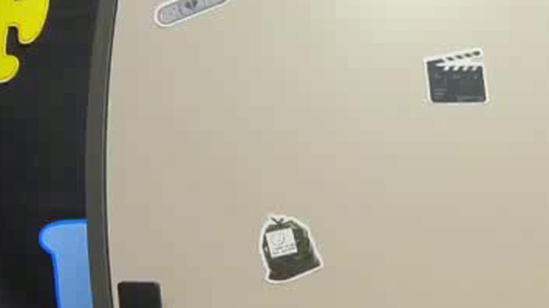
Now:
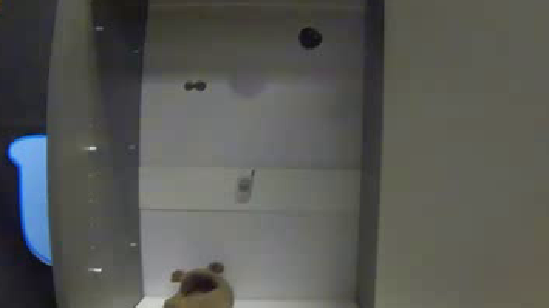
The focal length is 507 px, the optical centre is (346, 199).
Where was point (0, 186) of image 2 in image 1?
[33, 276]
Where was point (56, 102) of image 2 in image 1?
[95, 170]
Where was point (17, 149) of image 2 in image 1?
[50, 235]
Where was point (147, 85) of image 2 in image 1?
hidden
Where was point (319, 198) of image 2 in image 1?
hidden
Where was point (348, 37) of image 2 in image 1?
hidden
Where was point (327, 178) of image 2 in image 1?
hidden
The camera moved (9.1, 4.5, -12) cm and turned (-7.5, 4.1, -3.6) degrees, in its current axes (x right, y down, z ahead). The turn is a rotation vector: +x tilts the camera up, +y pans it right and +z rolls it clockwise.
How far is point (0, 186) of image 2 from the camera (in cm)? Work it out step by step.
In image 1: (33, 276)
Lens distortion: too large to triangulate
Depth ≈ 85.0 cm
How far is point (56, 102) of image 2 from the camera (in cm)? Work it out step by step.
In image 1: (95, 170)
Lens distortion: too large to triangulate
Depth ≈ 46.3 cm
